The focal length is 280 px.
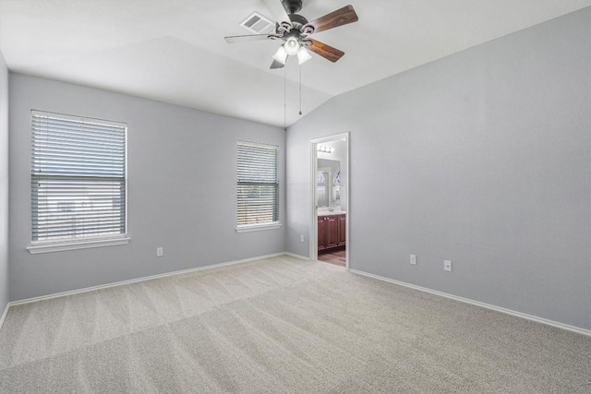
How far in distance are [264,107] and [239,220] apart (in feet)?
6.51

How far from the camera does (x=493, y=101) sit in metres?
2.98

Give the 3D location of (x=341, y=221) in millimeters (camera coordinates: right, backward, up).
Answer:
(979, -6078, -534)

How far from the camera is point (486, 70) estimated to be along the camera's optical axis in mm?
3020

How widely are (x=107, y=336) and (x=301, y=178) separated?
366cm

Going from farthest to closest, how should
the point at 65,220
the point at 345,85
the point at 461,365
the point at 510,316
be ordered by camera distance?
the point at 345,85 > the point at 65,220 > the point at 510,316 > the point at 461,365

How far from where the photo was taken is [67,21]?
242 cm

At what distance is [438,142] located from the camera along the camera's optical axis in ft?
11.2

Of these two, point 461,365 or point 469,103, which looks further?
point 469,103

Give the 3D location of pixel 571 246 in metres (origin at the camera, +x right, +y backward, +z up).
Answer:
(2.48, -2.55, -0.45)

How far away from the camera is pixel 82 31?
8.46ft

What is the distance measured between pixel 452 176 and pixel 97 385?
3729 mm

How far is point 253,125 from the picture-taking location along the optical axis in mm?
5164

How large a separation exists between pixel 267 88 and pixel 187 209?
2.19 meters

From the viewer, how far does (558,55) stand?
102 inches

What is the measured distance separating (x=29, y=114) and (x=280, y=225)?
3.87 metres

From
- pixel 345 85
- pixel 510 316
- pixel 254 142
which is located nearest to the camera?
pixel 510 316

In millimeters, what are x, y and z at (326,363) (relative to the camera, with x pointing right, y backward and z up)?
(226, -2070, -1212)

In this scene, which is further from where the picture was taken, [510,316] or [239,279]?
[239,279]

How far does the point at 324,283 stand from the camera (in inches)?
151

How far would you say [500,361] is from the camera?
2.08 metres

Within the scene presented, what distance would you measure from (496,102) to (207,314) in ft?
12.2

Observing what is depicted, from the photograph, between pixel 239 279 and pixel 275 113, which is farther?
pixel 275 113
